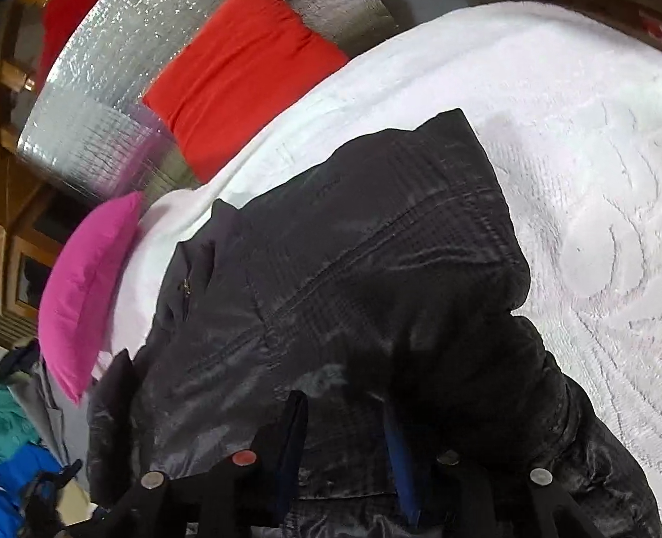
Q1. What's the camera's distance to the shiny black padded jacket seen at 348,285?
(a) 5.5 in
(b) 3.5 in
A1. (a)

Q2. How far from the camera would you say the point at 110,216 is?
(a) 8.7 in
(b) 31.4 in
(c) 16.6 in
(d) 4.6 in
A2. (c)

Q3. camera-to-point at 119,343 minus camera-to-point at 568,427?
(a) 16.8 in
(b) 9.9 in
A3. (a)

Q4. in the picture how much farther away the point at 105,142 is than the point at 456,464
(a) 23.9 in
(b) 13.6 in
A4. (a)

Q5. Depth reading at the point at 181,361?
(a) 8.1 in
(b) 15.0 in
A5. (a)

